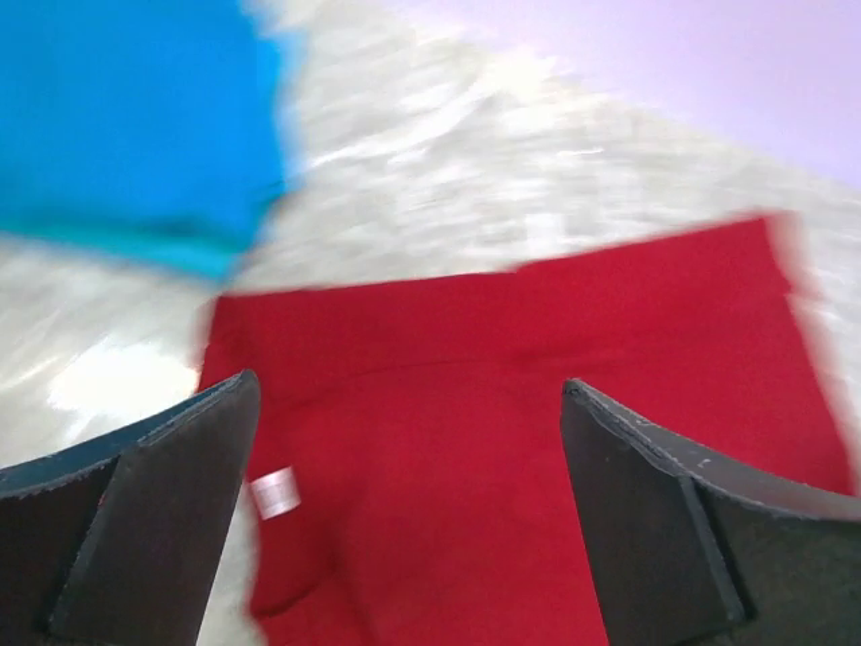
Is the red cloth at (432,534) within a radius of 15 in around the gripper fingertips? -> yes
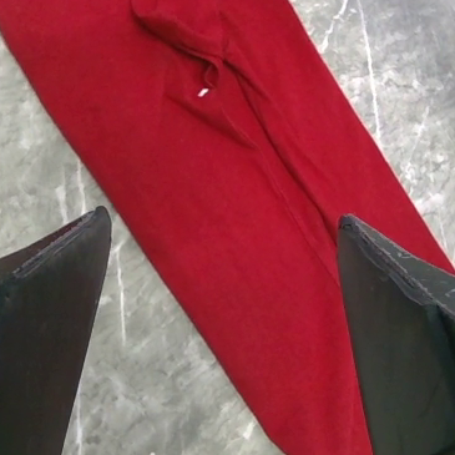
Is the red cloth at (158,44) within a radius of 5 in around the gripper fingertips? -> no
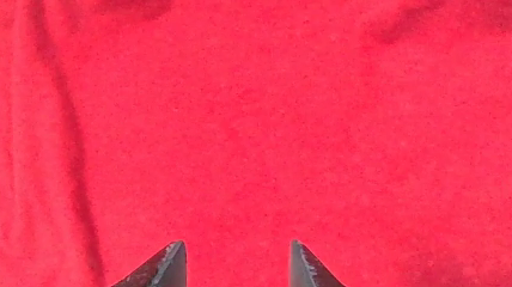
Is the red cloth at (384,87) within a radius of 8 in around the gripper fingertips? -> yes
